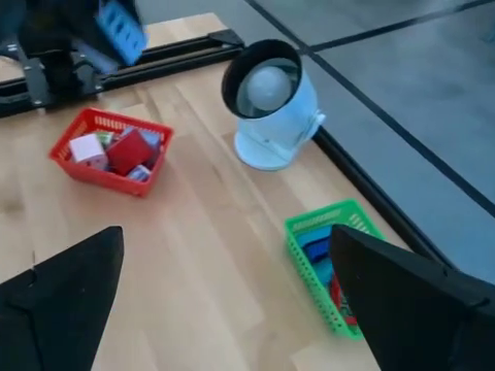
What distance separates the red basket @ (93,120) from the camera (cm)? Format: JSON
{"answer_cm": 54.1}
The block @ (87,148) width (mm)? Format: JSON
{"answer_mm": 44}
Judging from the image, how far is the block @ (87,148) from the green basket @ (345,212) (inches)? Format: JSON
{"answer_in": 14.7}
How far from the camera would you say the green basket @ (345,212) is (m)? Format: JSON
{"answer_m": 0.457}
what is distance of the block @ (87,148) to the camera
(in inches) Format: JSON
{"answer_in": 18.8}
